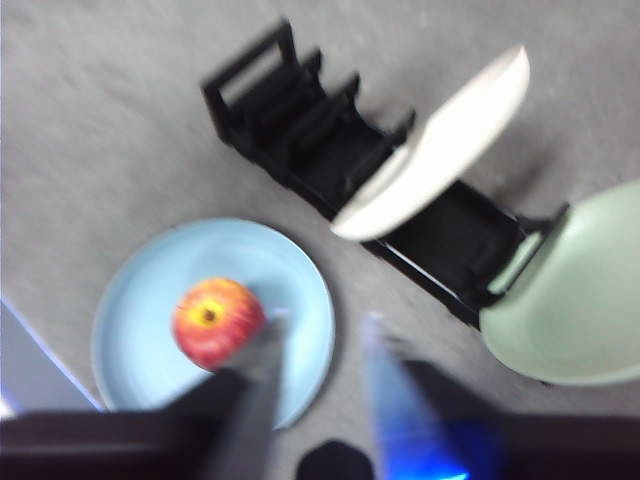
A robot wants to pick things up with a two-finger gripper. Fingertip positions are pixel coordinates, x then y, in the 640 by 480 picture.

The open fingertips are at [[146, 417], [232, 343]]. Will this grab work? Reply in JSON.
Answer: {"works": false, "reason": "finger_hits_object"}

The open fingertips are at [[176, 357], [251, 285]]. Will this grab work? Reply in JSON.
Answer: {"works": true}

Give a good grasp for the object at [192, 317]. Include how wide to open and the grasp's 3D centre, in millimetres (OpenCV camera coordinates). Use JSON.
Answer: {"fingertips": [[173, 362], [262, 287]], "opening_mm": 90, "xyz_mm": [-88, 70, 368]}

